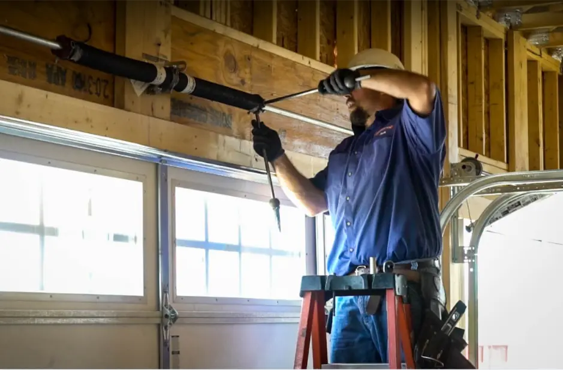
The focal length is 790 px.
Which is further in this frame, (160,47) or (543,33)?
(543,33)

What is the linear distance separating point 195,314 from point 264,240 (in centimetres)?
66

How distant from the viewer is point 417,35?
4.77 meters

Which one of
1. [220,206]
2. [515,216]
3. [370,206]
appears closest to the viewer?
[370,206]

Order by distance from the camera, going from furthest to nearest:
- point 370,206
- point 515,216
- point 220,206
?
point 515,216 > point 220,206 > point 370,206

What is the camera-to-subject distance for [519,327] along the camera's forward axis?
18.2 ft

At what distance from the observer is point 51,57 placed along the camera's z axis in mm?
2701

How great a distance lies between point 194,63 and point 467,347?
197 centimetres

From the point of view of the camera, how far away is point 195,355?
3.20 m

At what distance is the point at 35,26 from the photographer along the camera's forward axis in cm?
266

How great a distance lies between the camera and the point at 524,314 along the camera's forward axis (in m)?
5.54

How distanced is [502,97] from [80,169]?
375 centimetres

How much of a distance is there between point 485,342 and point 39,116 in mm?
3775

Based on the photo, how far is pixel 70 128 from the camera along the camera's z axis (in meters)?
2.69

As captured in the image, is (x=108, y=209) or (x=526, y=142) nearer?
(x=108, y=209)

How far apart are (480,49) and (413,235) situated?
3098 mm

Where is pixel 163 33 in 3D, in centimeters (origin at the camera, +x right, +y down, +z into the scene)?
(-46, -59, 311)

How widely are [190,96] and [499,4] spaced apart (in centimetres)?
284

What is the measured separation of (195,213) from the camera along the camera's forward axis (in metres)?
3.34

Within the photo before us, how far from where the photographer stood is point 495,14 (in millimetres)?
5543

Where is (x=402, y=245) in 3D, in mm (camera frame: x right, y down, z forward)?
(417, 210, 2750)

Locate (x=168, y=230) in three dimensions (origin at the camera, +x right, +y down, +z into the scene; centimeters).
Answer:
(-45, 18, 314)

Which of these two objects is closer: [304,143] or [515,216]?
[304,143]
